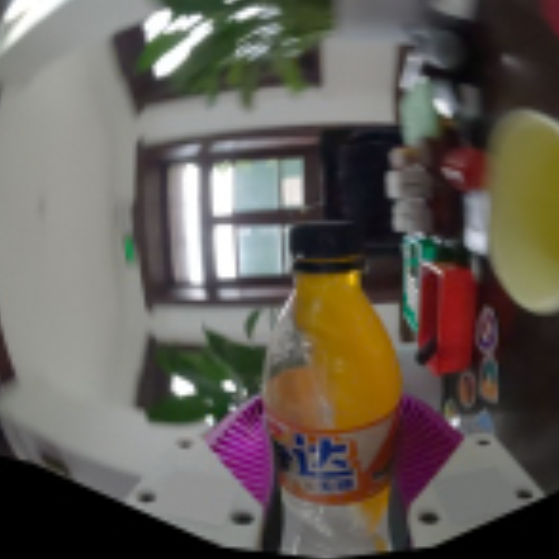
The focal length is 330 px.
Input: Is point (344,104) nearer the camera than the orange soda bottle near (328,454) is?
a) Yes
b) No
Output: b
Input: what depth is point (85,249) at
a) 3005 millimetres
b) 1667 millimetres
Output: a
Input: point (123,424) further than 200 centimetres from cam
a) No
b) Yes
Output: a
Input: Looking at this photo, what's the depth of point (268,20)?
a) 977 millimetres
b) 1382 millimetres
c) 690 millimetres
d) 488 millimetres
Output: d
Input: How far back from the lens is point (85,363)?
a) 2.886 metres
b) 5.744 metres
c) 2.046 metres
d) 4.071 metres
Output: a
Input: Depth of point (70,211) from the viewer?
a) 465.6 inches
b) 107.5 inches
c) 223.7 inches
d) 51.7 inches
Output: b
